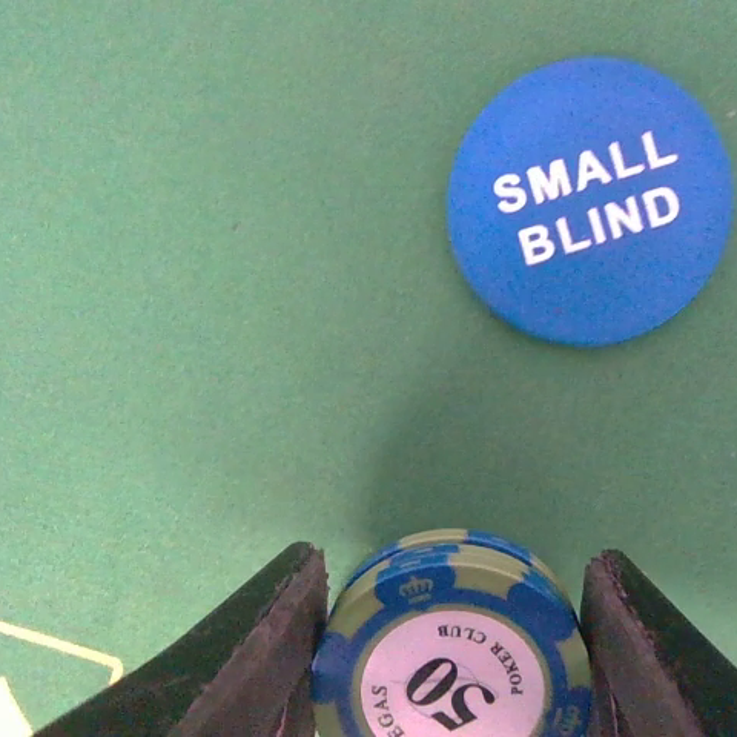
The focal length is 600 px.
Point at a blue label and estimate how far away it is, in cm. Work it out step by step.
Pixel: (590, 188)
Edges: (488, 305), (693, 100)
Span in pixels = √((693 - 488)² + (305 - 100)²) = 290 px
Actual span ≈ 4.9 cm
Depth = focal length × actual span / span in pixels = 600 × 4.9 / 290 = 10.1 cm
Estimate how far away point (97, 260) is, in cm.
11.0
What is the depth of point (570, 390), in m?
0.108
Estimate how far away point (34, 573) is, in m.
0.113
